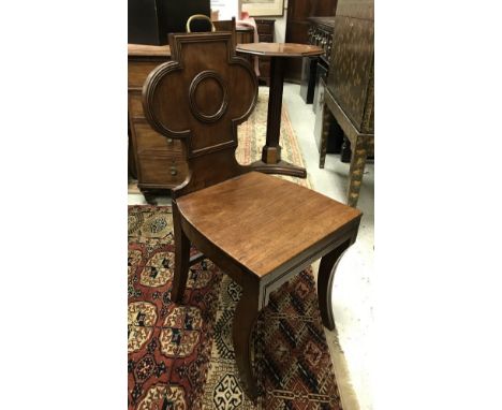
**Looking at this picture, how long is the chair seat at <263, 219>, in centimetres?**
45.1 centimetres.

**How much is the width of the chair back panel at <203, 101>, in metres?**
0.396 metres.

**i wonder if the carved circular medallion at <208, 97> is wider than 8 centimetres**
Yes.

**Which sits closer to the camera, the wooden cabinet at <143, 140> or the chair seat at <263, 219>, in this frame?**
The chair seat.

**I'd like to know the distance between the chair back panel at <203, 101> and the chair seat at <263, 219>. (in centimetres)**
35.4 centimetres.

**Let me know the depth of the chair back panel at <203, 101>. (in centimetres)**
110.6 centimetres.

